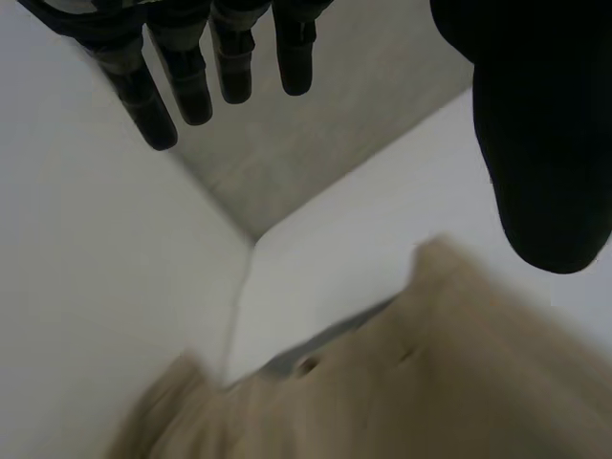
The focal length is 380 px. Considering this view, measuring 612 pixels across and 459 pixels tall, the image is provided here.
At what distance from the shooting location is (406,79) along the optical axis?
0.661 meters

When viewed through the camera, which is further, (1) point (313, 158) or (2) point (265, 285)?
(1) point (313, 158)

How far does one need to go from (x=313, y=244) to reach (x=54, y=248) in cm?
33.6

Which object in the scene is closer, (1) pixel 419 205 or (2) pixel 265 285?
(1) pixel 419 205

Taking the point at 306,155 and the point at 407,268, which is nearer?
the point at 407,268

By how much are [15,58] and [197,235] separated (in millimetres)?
341

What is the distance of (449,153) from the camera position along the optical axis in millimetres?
537

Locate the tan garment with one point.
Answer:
[430, 383]

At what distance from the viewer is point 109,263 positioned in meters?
0.424

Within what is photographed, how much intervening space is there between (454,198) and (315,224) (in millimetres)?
261

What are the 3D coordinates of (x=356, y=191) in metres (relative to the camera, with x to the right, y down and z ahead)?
(0.085, -0.071, 0.650)

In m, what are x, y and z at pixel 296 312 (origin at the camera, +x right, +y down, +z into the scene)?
(-0.012, 0.098, 0.463)

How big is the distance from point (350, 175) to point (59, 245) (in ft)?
1.625

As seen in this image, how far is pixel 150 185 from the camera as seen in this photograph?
612mm

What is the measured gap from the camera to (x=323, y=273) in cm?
49.4

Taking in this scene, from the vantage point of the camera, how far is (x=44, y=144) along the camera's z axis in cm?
44.6

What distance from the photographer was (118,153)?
0.582 m

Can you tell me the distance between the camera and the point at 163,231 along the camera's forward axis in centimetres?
56.4
